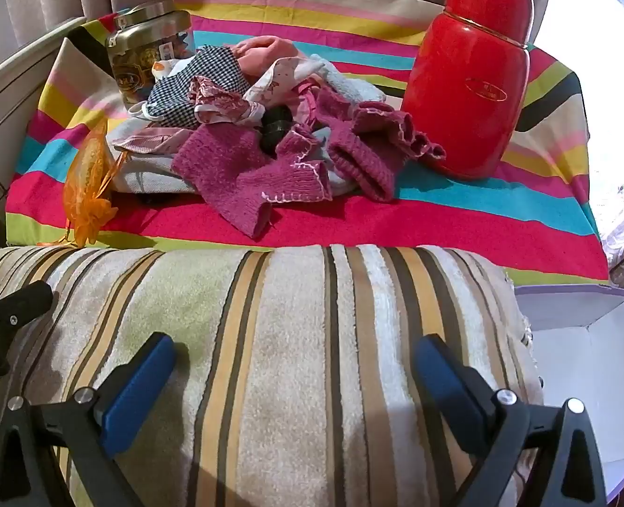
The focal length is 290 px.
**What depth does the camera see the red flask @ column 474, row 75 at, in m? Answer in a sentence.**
Measured from the camera, the red flask @ column 474, row 75 is 0.20m away.

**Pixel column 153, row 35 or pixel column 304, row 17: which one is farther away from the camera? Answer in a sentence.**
Of pixel column 153, row 35 and pixel column 304, row 17, the one sitting further away is pixel column 304, row 17.

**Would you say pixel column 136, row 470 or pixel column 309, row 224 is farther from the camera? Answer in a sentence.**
Of pixel column 136, row 470 and pixel column 309, row 224, the one farther from the camera is pixel column 309, row 224.

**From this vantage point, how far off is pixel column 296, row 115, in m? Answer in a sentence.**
Relative to the camera, pixel column 296, row 115 sits at a depth of 0.29m.

